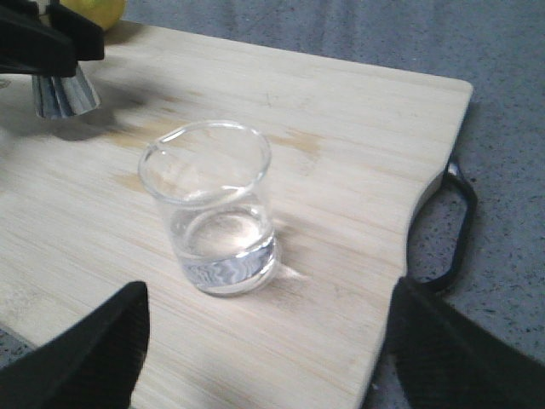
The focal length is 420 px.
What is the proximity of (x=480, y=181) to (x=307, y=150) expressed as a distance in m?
0.103

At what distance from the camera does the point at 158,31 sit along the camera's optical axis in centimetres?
38.4

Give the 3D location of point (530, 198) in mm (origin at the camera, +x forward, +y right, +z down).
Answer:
(235, 143, 2)

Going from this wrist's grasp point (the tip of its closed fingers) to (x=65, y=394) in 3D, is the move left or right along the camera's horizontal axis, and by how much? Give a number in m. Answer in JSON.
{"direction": "left", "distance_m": 0.035}

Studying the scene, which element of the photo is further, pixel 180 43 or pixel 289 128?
pixel 180 43

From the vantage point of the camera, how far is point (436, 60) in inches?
14.01

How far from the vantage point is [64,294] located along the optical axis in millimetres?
181

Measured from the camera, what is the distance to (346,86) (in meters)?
0.300

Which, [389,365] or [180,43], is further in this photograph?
[180,43]

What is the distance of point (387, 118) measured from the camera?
26.9 centimetres

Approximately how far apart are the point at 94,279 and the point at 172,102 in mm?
151

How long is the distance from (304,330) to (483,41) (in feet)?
1.102

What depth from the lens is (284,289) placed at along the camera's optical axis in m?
0.179

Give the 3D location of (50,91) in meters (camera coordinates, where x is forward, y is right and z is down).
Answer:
(0.254, -0.136, -0.063)

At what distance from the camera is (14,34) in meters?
0.220

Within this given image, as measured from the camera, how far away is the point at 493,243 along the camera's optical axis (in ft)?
0.702

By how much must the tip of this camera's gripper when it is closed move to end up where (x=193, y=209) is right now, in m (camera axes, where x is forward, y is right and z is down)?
(0.028, -0.029, -0.027)

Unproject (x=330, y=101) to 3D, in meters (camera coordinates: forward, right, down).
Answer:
(0.287, 0.038, -0.064)

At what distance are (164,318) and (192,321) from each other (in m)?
0.012

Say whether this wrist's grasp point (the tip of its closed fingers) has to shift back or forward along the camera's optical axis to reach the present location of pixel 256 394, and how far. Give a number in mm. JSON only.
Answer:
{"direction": "forward", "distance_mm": 29}

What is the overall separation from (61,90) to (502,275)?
0.264 meters

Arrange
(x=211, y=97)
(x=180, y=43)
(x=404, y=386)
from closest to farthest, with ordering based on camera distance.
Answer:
(x=404, y=386) → (x=211, y=97) → (x=180, y=43)

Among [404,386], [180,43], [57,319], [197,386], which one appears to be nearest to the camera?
[404,386]

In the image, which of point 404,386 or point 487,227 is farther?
point 487,227

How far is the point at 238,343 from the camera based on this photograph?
161 mm

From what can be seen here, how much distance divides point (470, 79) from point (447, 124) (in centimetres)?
9.8

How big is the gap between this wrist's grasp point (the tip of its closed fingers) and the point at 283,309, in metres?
0.056
